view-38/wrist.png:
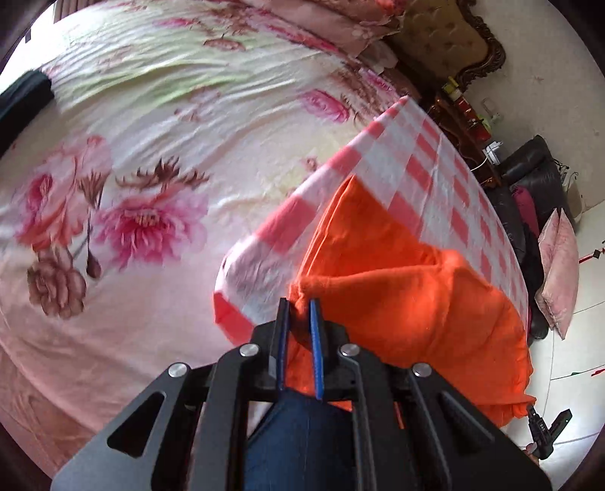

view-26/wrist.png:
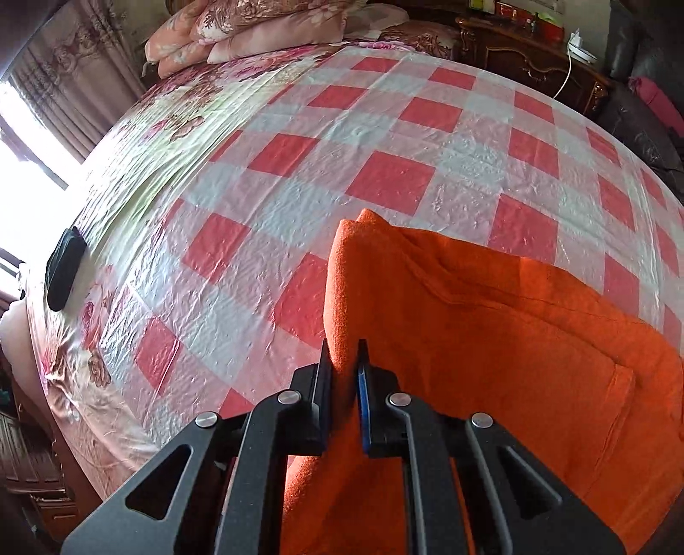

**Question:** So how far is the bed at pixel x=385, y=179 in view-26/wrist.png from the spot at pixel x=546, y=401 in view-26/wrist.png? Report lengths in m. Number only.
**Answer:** 0.195

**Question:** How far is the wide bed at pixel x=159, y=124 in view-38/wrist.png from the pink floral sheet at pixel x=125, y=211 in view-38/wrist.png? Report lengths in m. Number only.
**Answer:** 0.159

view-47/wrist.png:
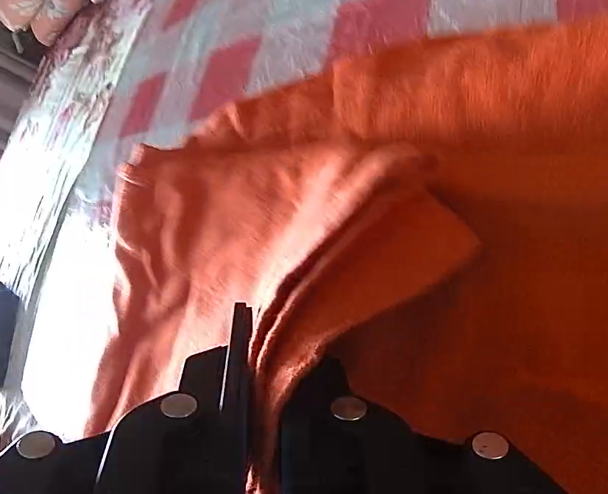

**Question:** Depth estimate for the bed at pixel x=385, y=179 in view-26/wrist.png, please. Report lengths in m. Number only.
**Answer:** 0.198

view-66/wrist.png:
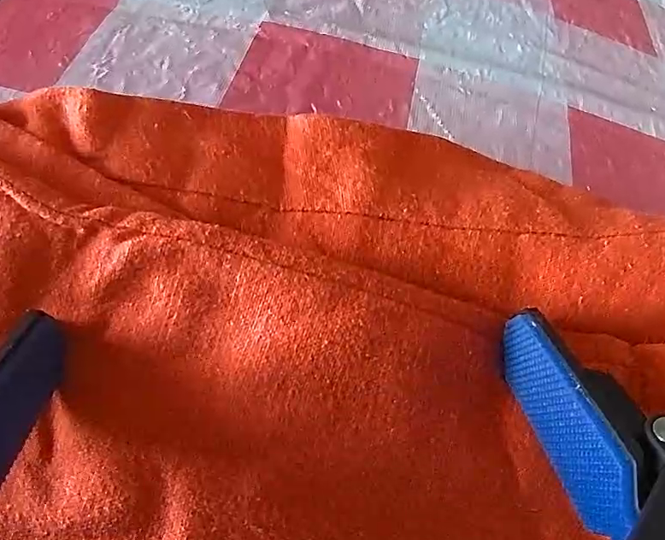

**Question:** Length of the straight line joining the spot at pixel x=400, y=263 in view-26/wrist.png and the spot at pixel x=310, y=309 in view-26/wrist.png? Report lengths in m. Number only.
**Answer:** 0.067

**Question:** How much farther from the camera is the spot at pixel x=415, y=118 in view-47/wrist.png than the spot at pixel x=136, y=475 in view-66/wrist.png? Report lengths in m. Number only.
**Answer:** 0.043

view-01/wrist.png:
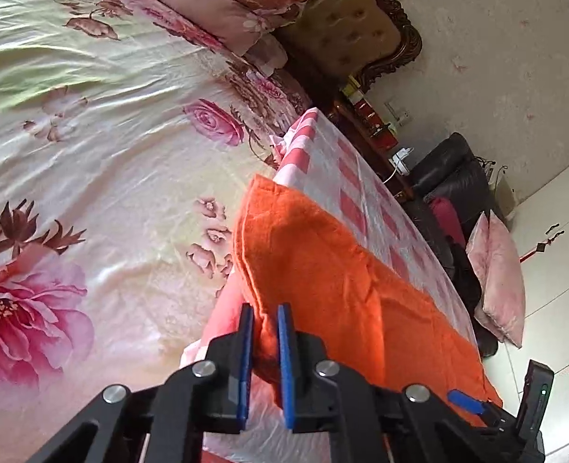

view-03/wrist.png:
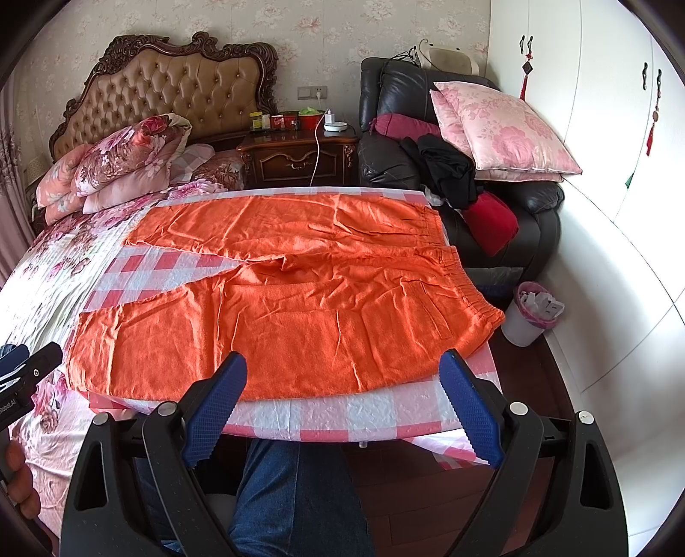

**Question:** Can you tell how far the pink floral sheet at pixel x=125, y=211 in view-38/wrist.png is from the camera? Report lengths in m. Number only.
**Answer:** 0.228

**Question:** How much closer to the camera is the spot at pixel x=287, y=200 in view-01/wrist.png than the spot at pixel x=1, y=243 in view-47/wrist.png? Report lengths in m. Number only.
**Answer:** 0.882

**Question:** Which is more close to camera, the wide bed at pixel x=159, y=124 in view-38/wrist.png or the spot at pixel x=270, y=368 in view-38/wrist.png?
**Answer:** spot at pixel x=270, y=368 in view-38/wrist.png

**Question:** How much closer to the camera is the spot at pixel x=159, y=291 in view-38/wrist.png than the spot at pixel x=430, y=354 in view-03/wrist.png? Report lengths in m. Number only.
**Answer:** 0.110

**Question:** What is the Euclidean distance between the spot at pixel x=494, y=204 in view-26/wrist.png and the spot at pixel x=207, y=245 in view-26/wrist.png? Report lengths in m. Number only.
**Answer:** 0.240

